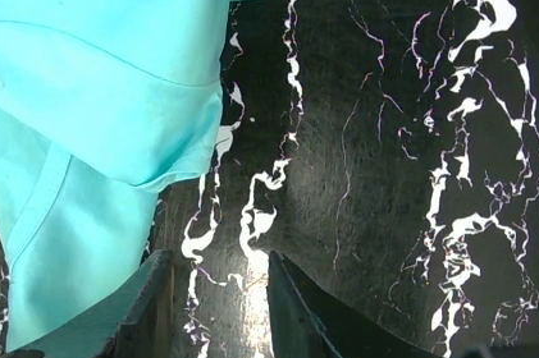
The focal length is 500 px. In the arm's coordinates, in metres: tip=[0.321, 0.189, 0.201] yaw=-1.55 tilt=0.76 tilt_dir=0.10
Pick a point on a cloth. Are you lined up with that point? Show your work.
Cloth: pixel (60, 10)
Spot straight below the gripper: (243, 195)
Gap right in the image ≈ -0.093 m
Gap up in the image ≈ 0.105 m
Image right, in the arm's axes = (cos(yaw), sin(yaw)) = (cos(-1.55), sin(-1.55)) = (0.021, -1.000)
Image up, in the arm's axes = (-sin(yaw), cos(yaw)) = (1.000, 0.021)
Move = gap right · image right + gap up · image up = -0.093 · (0.021, -1.000) + 0.105 · (1.000, 0.021) = (0.103, 0.095) m
Goal = tip + move = (0.321, 0.189) + (0.103, 0.095) = (0.424, 0.284) m
Distance to move = √(0.103² + 0.095²) = 0.140 m
Lined up (within 0.02 m)? 0.140 ≥ 0.02, so no
